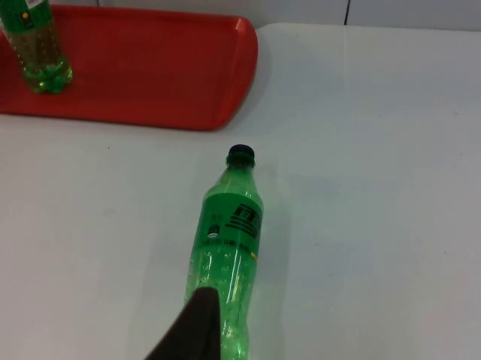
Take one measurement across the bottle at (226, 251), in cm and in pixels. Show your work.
Physical size ≈ 5.8 cm
Opposite edges: (192, 248), (257, 254)
Apparent size = √((257 - 192)² + (254 - 248)²) = 65 px
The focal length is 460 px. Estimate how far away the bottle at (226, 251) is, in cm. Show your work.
Distance from the camera = focal length × physical size / apparent size = 460 × 5.8 / 65 = 41.0 cm
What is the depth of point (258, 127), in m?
0.574
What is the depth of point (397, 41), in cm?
69.4
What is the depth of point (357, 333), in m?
0.401
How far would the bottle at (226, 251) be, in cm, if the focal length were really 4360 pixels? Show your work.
Distance from the camera = focal length × physical size / apparent size = 4360 × 5.8 / 65 = 389.0 cm
